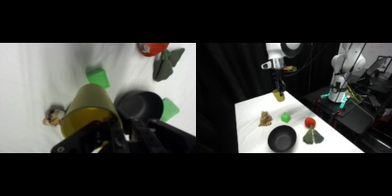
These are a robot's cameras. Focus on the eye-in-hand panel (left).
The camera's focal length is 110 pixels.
**Question:** what is distance of the cube at column 97, row 77 to the camera
[inches]
**Answer:** ~12.3 inches

**Question:** Please determine how far apart the spot at column 153, row 81 and the bowl at column 139, row 105 are. [inches]
**Answer:** ~4.2 inches

**Question:** Camera-to-spot at column 29, row 67 range? [inches]
**Answer:** ~12.3 inches

